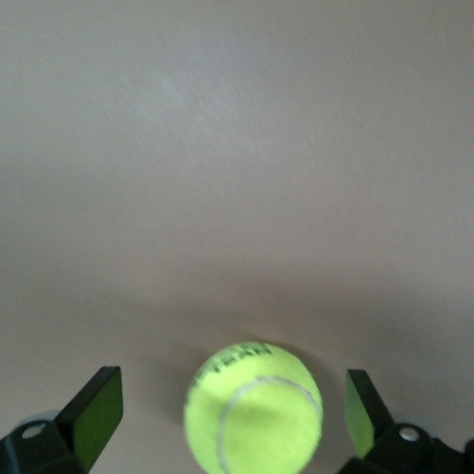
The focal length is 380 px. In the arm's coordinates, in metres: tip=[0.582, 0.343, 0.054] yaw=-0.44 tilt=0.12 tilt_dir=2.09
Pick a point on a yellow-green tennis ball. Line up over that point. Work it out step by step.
Yellow-green tennis ball: at (254, 405)
Where the gripper would land: (245, 355)
Offset right in the picture ~ 0.007 m
Offset up in the picture ~ -0.017 m
Picture right, in the arm's axes = (cos(yaw), sin(yaw)) = (cos(-0.44), sin(-0.44)) = (0.905, -0.426)
Picture up, in the arm's axes = (-sin(yaw), cos(yaw)) = (0.426, 0.905)
Move = offset right * picture right + offset up * picture up = 0.007 * (0.905, -0.426) + (-0.017) * (0.426, 0.905) = (-0.001, -0.018) m
New position = tip + move = (0.582, 0.343) + (-0.001, -0.018) = (0.581, 0.325) m
Length of the move = sqrt((-0.001)**2 + (-0.018)**2) = 0.018 m
Lined up already (within 0.02 m)? 0.018 < 0.02, so yes
